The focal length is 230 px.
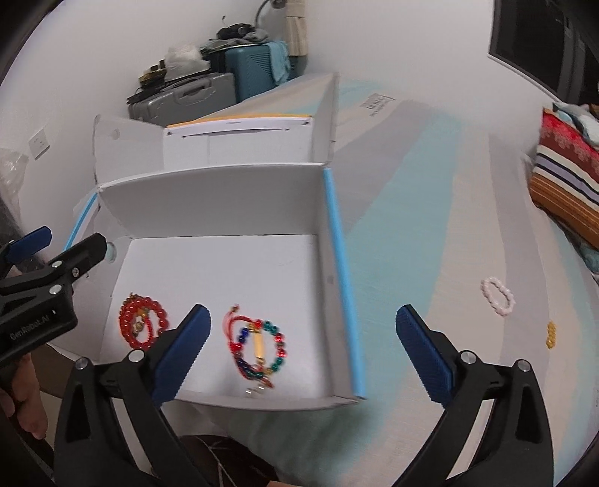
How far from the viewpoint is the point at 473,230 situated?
37.9cm

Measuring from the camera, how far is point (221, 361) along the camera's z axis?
225mm

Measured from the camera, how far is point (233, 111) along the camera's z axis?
705 millimetres

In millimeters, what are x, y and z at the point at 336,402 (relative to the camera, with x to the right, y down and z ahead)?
(19, 98, 118)

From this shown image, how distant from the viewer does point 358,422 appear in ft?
0.61

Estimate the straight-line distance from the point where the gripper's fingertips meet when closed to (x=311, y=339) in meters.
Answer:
0.14

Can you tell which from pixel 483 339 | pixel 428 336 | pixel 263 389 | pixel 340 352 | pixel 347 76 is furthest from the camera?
pixel 347 76

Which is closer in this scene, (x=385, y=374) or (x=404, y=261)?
(x=385, y=374)

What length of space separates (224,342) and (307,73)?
4.722 ft

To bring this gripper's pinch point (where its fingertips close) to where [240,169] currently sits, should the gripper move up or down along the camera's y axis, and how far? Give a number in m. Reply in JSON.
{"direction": "up", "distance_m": 0.122}

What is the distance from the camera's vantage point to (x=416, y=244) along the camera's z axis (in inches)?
13.53

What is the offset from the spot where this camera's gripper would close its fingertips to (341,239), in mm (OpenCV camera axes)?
(29, -41, 61)

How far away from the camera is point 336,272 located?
0.589 ft

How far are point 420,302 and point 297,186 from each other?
220 mm

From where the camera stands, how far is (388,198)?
1.373 ft

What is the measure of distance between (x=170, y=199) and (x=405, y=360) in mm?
362

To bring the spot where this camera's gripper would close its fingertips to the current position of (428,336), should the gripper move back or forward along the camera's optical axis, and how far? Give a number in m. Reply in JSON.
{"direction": "back", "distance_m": 0.050}

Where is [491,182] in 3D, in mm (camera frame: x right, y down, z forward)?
(583, -192, 532)

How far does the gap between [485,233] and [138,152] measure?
2.352ft

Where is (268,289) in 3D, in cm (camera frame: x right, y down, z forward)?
(-4.7, 5.7, 28.5)

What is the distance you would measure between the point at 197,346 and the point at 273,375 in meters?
0.16

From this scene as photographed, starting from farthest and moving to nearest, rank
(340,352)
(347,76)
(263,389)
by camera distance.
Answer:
(347,76)
(263,389)
(340,352)

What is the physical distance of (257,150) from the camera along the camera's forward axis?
448 millimetres

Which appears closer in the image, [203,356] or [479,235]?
[203,356]

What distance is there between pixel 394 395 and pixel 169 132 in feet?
2.05

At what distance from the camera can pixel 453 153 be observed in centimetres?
61.3

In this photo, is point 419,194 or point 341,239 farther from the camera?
point 419,194
